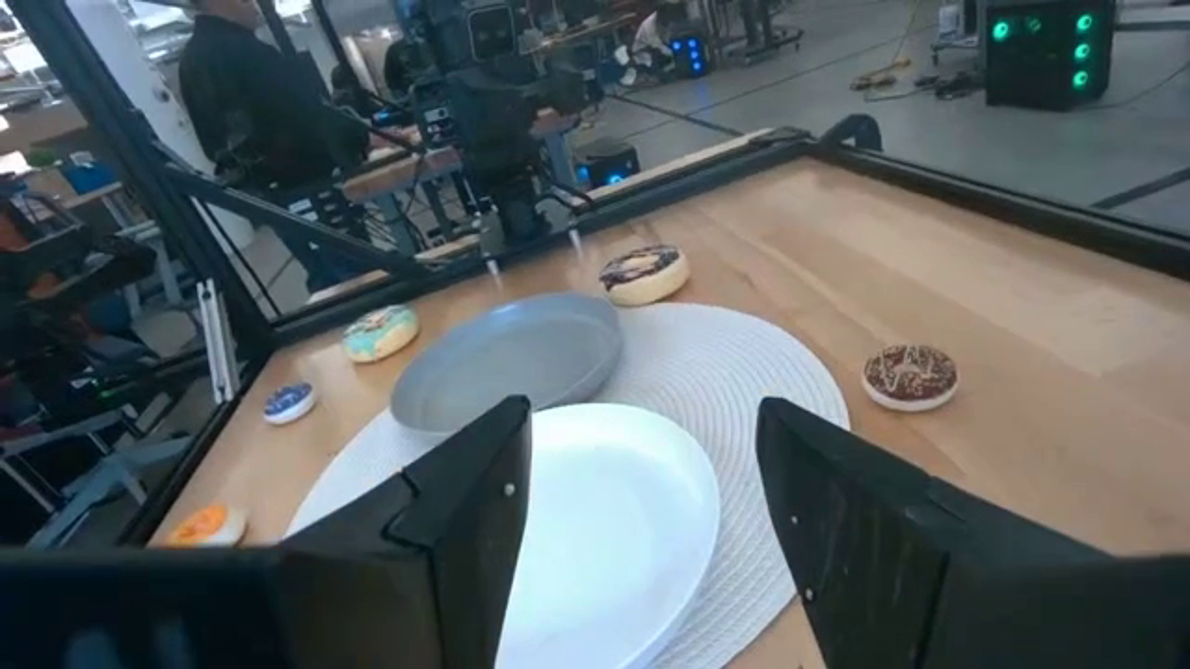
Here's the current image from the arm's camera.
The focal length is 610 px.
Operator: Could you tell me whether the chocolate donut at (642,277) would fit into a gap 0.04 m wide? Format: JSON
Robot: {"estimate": false}
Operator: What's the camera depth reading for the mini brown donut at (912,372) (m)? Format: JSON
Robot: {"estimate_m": 0.336}
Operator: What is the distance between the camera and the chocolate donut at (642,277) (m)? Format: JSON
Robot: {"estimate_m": 0.538}
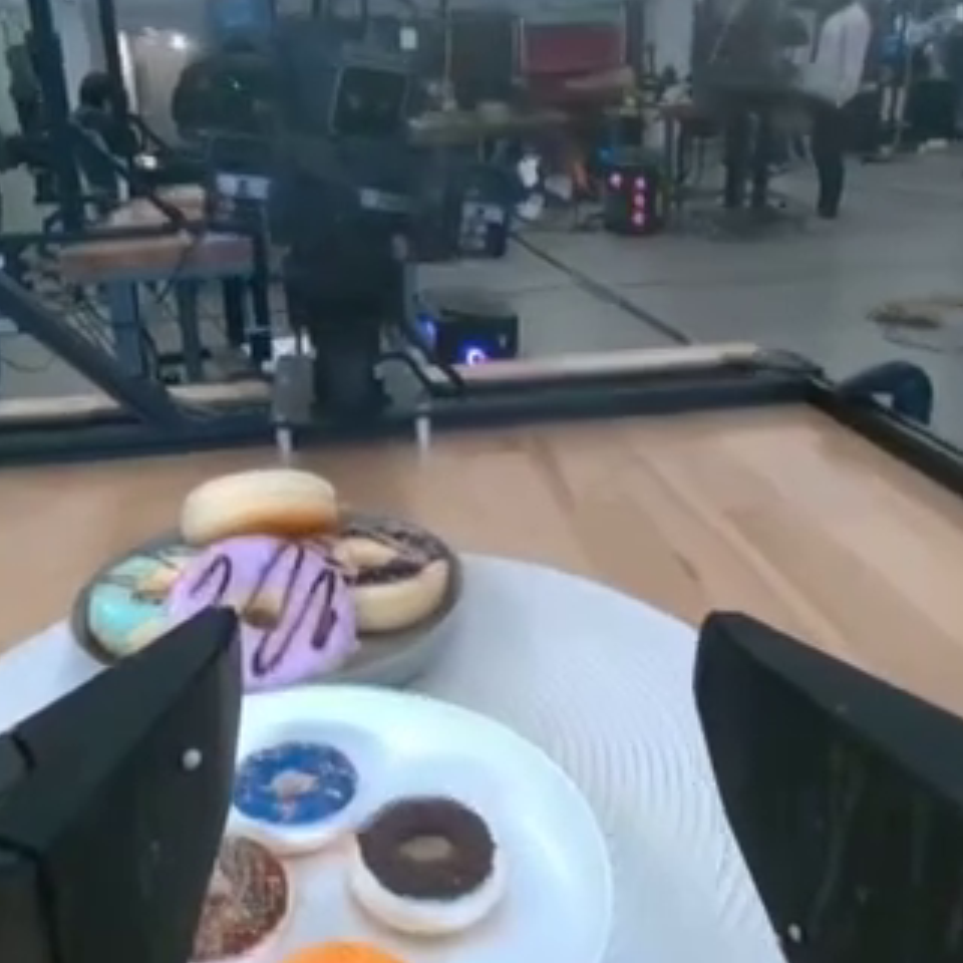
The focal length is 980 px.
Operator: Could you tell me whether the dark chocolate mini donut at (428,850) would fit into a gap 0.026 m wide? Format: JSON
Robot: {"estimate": false}
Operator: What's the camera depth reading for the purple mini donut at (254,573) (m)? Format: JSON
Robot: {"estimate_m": 0.437}
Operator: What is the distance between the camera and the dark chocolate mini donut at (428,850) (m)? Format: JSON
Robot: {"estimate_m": 0.314}
